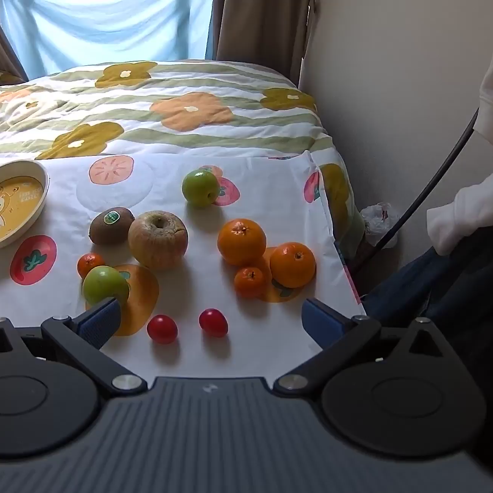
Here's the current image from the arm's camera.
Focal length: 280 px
Between the empty duck plate and the cloth-covered table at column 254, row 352, the greater distance from the camera belongs to the empty duck plate.
The distance from the wrinkled apple at column 157, row 238 to the kiwi at column 111, row 225 is 8cm.
The span of the wrinkled apple from edge to edge is 7cm.
